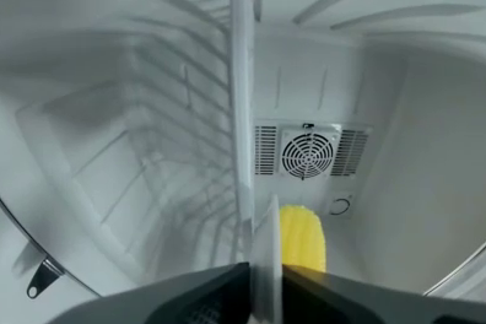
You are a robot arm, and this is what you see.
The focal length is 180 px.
1. For a two-finger grasp, how wide is the round fan grille? Roughly is fine. Don't use digits.
eight centimetres
